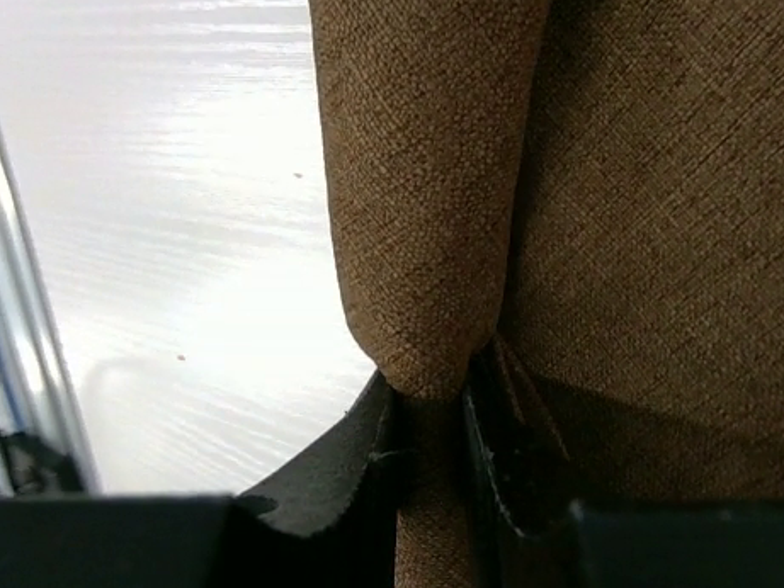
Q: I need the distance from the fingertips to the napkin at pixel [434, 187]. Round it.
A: I'd put it at 5 cm.
